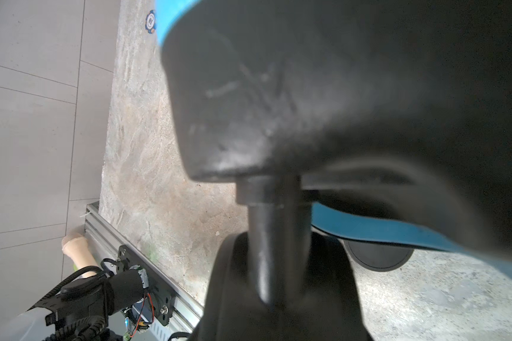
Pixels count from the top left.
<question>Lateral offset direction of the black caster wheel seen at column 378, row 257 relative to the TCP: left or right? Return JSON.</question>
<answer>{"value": "right"}</answer>
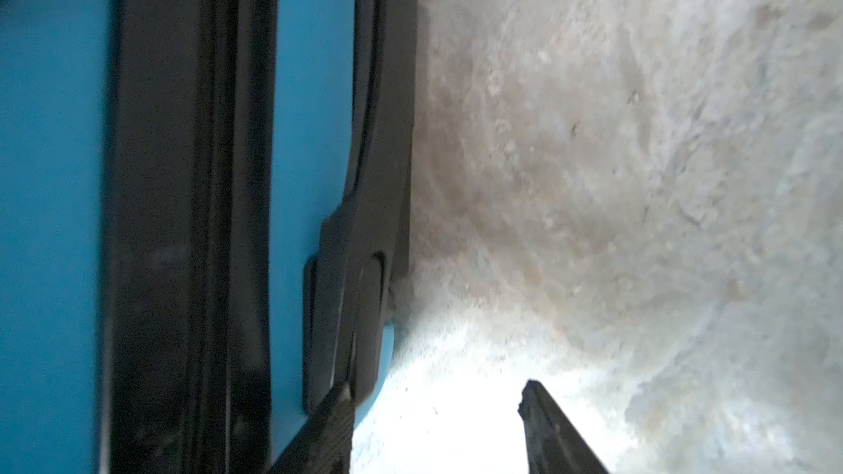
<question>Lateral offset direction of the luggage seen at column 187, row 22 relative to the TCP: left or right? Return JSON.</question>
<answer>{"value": "left"}</answer>
